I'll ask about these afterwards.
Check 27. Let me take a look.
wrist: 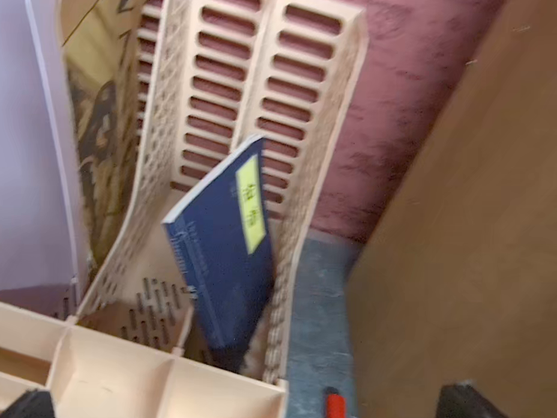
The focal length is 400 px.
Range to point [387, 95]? around 46.0 cm
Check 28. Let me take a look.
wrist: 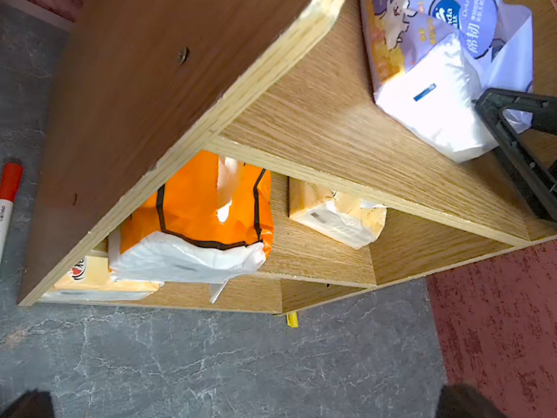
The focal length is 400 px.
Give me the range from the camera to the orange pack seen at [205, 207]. around 24.2 cm
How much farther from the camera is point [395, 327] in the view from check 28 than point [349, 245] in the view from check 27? 17.2 cm
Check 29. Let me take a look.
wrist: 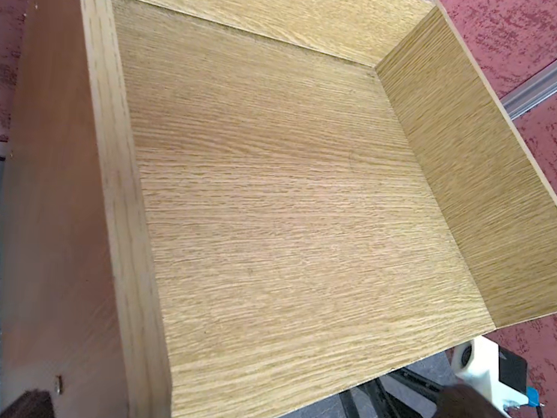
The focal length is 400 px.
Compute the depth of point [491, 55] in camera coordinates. around 64.0 cm
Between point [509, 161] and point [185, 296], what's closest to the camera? point [185, 296]
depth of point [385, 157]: around 35.7 cm
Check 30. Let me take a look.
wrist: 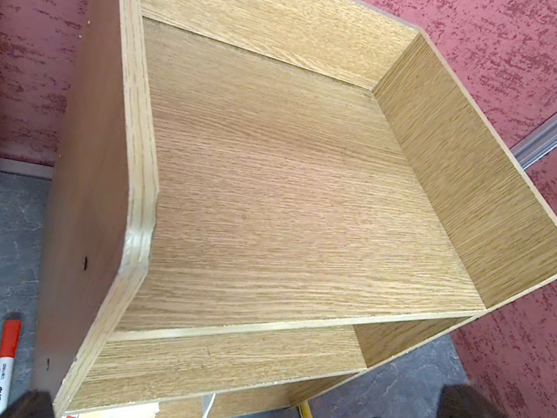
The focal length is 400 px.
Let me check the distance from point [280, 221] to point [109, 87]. around 14.1 cm
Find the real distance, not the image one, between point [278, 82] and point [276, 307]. around 21.4 cm
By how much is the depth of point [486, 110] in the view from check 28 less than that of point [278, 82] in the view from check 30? 13.1 cm
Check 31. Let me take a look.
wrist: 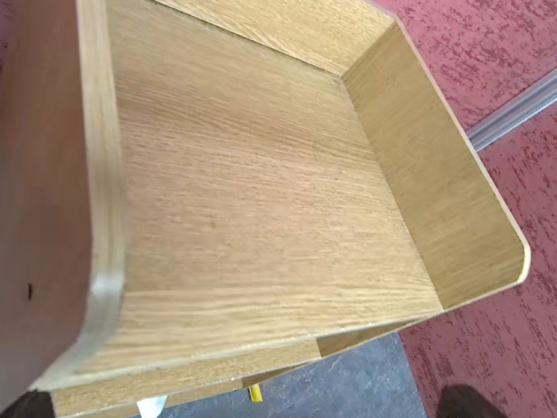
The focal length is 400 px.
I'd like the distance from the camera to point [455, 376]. around 82.7 cm
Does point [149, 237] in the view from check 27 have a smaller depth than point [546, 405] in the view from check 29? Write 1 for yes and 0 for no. 1
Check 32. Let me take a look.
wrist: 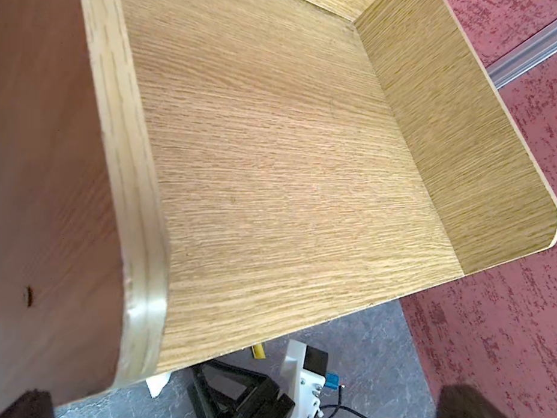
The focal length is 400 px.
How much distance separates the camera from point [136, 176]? around 8.7 cm
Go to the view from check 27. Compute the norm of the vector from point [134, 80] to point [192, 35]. around 7.7 cm
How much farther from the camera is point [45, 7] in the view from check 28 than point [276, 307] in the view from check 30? 25.5 cm
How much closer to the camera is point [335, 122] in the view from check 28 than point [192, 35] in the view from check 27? 18.3 cm
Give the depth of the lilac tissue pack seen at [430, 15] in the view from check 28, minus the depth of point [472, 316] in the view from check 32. -57.7 cm
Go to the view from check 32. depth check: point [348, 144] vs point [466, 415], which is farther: point [348, 144]
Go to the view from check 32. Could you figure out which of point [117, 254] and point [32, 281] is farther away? point [32, 281]
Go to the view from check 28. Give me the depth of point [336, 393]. around 59.6 cm
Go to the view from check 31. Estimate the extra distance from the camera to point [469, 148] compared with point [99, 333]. around 23.7 cm
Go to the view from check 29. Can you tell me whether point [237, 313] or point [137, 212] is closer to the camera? point [137, 212]
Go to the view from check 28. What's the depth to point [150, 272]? around 25.6 cm
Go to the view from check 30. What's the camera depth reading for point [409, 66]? around 43.5 cm
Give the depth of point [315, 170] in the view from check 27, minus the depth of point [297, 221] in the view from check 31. 9.3 cm
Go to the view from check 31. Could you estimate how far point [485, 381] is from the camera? around 78.5 cm
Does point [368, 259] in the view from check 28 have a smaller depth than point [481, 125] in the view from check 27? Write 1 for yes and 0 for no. 0
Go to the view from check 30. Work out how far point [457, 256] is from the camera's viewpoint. around 37.7 cm
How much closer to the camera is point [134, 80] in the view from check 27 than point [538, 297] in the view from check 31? 32.9 cm
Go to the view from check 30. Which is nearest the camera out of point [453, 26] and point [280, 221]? point [280, 221]
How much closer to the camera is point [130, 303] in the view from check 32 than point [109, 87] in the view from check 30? 10.8 cm
